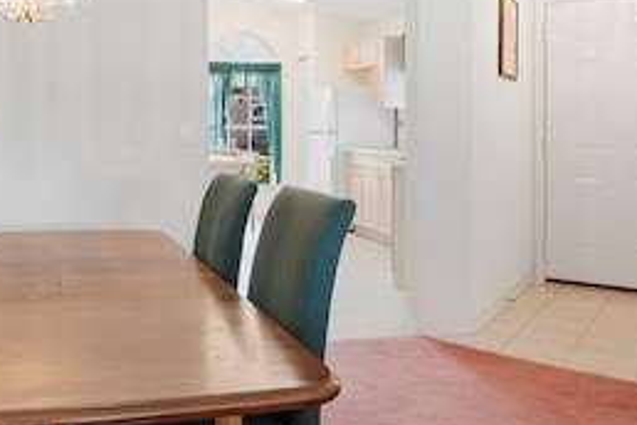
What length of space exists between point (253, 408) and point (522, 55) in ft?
14.4

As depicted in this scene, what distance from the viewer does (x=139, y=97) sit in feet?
12.0

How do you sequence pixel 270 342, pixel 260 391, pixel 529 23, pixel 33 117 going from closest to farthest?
pixel 260 391 < pixel 270 342 < pixel 33 117 < pixel 529 23

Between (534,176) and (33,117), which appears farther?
(534,176)

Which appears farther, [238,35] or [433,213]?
[238,35]

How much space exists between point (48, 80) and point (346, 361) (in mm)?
1983

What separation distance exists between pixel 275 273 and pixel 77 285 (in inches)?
21.0

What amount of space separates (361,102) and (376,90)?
1.03 ft

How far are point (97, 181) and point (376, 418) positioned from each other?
167 cm

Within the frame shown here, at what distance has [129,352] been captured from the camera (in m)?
1.48

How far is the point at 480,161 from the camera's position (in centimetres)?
440

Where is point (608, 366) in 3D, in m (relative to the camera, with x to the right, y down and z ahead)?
(1.29, 0.68, 3.96)

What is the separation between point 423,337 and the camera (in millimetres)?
4265

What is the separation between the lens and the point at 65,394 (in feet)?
4.11

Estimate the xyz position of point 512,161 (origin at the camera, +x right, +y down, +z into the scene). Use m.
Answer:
(1.17, -0.34, 5.07)

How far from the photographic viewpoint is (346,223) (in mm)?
1741

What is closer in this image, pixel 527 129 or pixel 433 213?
pixel 433 213

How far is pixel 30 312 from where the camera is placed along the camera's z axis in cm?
170

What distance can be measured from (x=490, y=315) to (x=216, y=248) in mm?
2673

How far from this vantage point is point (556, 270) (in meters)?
5.69

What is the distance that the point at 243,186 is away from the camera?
7.72 feet

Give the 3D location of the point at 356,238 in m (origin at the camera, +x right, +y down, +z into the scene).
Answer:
(0.32, 0.22, 7.54)

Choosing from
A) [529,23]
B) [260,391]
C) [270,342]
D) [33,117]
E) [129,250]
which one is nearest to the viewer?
[260,391]
